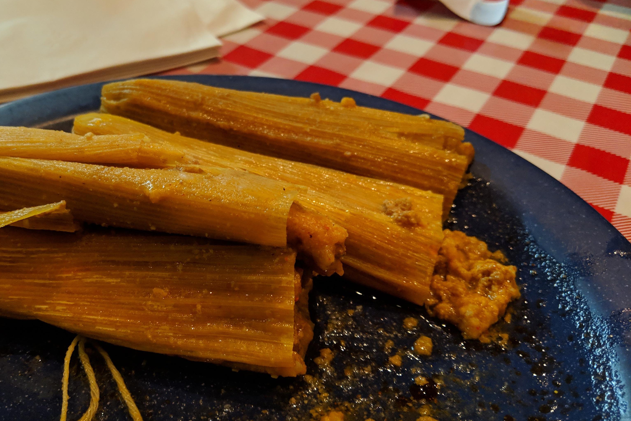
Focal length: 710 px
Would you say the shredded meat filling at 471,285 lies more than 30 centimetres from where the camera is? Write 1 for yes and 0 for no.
0
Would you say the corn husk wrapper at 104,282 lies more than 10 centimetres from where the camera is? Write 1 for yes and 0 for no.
1
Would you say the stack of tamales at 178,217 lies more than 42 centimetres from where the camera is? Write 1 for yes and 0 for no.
0
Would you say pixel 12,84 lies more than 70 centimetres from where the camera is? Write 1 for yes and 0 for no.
0
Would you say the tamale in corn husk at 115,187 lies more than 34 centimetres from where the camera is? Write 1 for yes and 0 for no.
0
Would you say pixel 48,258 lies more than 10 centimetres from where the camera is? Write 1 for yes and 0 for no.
1
